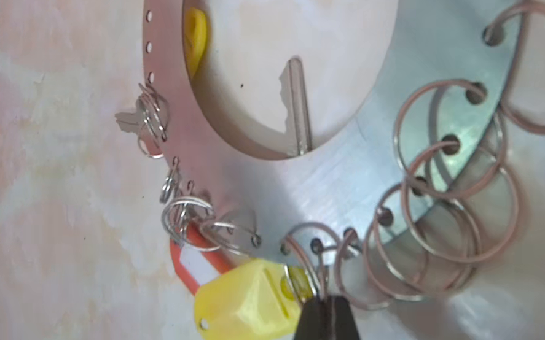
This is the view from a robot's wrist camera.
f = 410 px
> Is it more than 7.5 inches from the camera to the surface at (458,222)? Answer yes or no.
No
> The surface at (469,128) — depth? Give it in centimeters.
8.2 centimeters
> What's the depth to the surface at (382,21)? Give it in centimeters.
9.8 centimeters
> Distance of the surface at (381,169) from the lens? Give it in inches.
3.9 inches
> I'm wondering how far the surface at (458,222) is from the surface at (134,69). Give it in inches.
6.5 inches
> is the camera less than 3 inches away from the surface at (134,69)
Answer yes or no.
No
